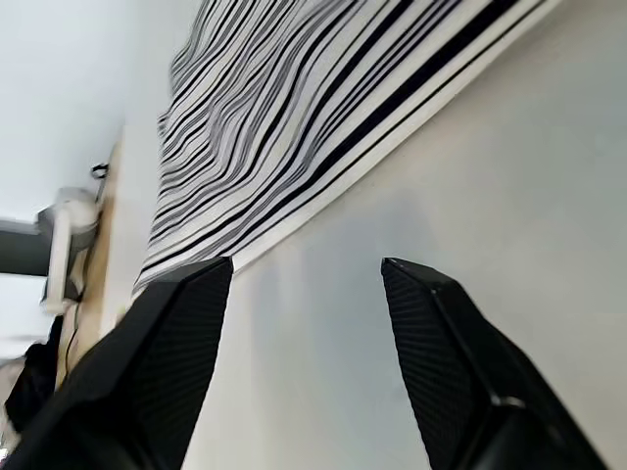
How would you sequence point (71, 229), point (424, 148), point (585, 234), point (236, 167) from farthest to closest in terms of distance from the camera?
point (71, 229) → point (236, 167) → point (424, 148) → point (585, 234)

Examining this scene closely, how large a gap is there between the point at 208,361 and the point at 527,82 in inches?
4.86

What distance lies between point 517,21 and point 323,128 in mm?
78

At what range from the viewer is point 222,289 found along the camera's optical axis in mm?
92

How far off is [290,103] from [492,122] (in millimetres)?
105

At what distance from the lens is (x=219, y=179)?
0.208 metres

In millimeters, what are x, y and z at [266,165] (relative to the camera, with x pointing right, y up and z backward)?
(-28, 49, -170)

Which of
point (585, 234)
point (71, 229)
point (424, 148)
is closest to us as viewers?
point (585, 234)

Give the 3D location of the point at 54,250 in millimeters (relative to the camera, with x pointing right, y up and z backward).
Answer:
(-551, 2, -623)

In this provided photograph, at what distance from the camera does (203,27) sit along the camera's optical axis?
1.023 ft

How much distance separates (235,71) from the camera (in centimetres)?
23.2

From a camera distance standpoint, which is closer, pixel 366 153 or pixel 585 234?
pixel 585 234

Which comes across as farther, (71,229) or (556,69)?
(71,229)

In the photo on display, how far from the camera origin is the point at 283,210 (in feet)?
0.500

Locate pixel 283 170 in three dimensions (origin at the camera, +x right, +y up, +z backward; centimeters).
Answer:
(-1.7, 4.3, -15.7)

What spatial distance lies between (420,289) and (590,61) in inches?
3.13

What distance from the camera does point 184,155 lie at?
0.275 meters

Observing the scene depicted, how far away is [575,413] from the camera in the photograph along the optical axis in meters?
0.069

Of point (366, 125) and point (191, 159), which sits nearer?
point (366, 125)

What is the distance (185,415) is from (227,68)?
0.861 feet

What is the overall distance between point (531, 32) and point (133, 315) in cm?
13.6

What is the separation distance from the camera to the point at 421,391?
2.79 inches

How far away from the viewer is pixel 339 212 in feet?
0.422
